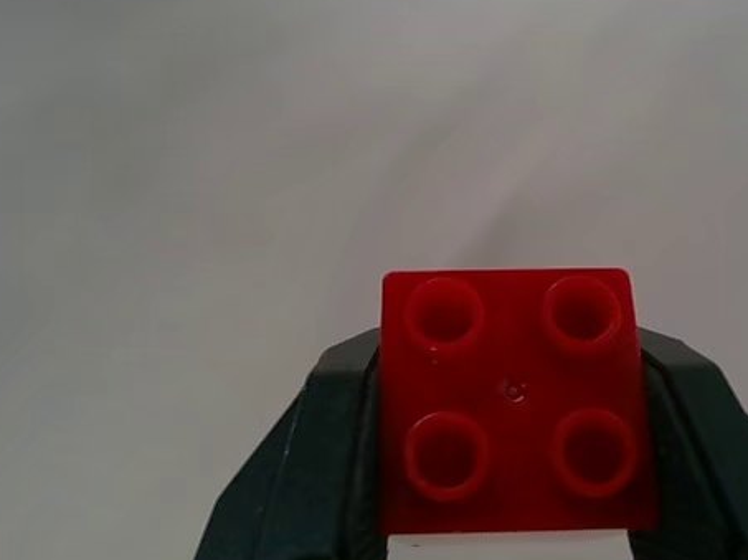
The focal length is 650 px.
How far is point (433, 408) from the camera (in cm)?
7.7
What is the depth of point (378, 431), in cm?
7.6
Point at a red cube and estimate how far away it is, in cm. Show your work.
Position in the image: (516, 431)
Edge pixels: (380, 402), (645, 399)
Apparent span = sqrt((645 - 380)^2 + (402 - 399)^2) = 265 px
Actual span: about 3.1 cm
Depth = focal length * actual span / apparent span = 650 * 3.1 / 265 = 7.6 cm
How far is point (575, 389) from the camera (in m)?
0.077
